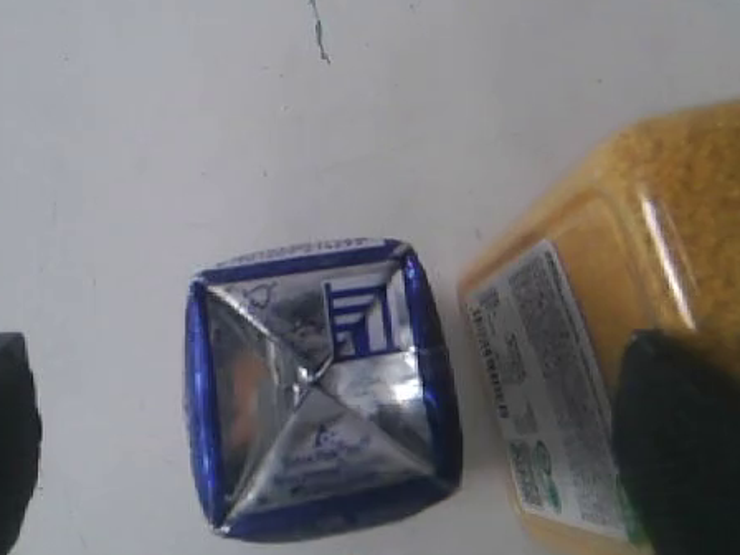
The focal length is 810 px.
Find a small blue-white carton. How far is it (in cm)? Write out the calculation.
Position in the image: (321, 384)
Edge pixels: (297, 247), (338, 533)
Apparent size = √((338 − 297)² + (533 − 247)²) = 289 px
Real size ≈ 5.0 cm
Depth = focal length × real size ÷ apparent size = 810 × 5.0 ÷ 289 = 14.0 cm
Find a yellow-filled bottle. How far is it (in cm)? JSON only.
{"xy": [618, 311], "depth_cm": 12.7}
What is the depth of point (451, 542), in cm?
23.2
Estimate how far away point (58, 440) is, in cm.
23.7
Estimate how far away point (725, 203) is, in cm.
11.5
